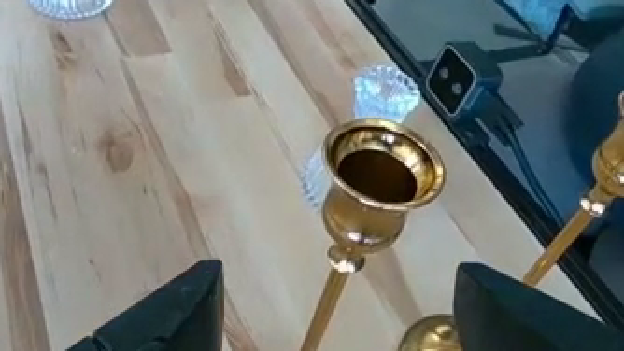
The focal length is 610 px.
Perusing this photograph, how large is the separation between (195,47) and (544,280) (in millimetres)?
325

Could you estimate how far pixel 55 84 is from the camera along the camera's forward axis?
0.44m

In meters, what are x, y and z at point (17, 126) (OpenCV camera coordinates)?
(-0.202, -0.034, 0.408)

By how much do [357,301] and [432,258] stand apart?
66 mm

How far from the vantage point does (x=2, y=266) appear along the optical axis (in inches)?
13.07

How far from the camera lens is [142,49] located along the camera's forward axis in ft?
1.61

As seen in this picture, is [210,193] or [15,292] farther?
[210,193]

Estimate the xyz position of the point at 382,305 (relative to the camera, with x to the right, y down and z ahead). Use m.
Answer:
(0.042, 0.079, 0.367)

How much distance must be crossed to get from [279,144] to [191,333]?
36.9 cm

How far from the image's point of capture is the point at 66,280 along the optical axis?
0.34 meters

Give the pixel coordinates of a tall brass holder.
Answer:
(331, 303)

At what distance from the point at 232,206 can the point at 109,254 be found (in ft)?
0.28

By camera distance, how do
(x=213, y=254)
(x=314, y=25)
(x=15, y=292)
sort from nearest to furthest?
(x=15, y=292) → (x=213, y=254) → (x=314, y=25)

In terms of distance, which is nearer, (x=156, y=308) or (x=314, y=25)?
(x=156, y=308)

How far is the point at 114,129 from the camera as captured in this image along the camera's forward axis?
42.3cm

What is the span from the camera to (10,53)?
0.46 m

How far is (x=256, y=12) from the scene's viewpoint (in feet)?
1.84

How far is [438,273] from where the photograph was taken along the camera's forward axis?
39.4 cm
